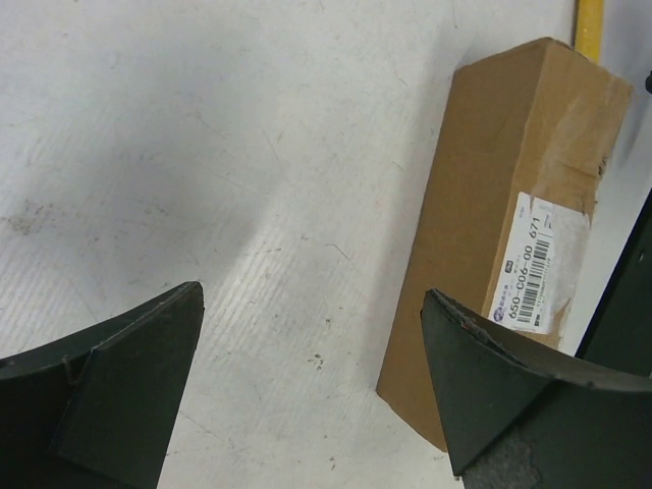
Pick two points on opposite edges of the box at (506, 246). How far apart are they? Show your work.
True size ≈ 9.9 cm
Edge pixels: (419, 222), (579, 267)
Size in pixels = √((579 − 419)² + (267 − 222)²) = 166 px
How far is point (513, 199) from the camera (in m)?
0.214
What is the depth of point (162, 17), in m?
0.189
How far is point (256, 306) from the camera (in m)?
0.233
